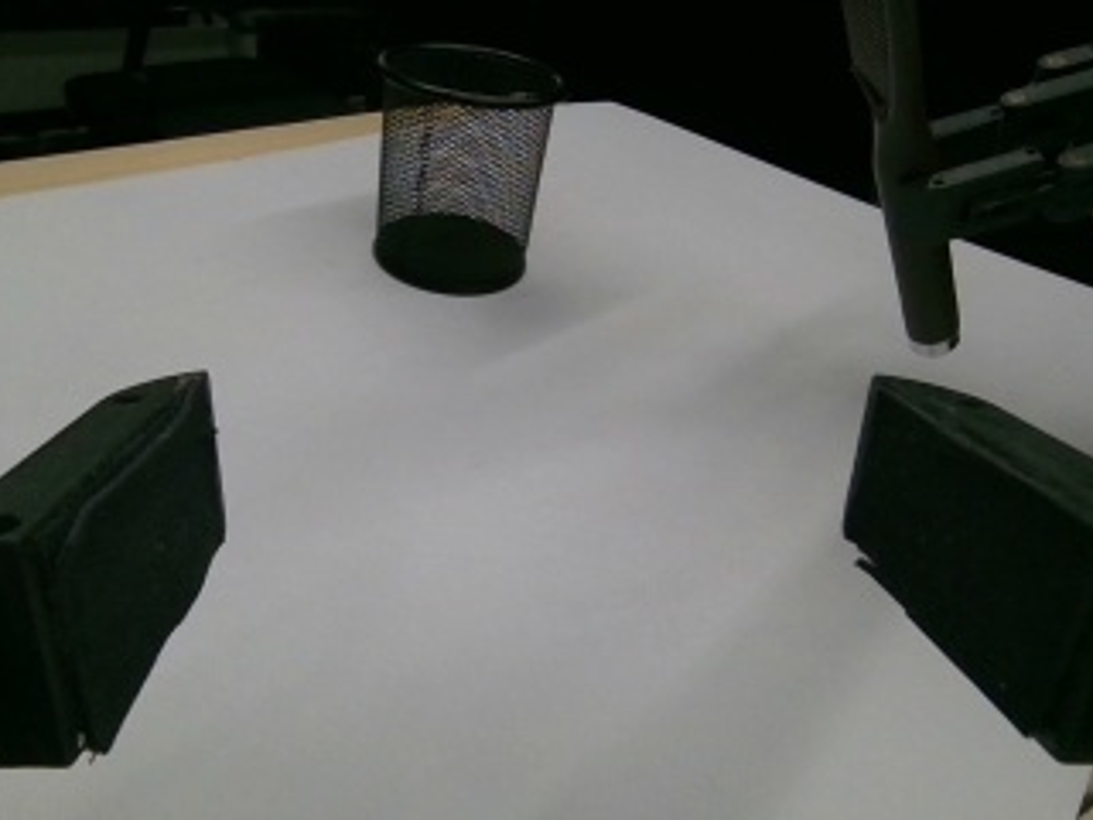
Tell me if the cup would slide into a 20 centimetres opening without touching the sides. yes
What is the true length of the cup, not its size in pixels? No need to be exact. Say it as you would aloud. thirteen centimetres
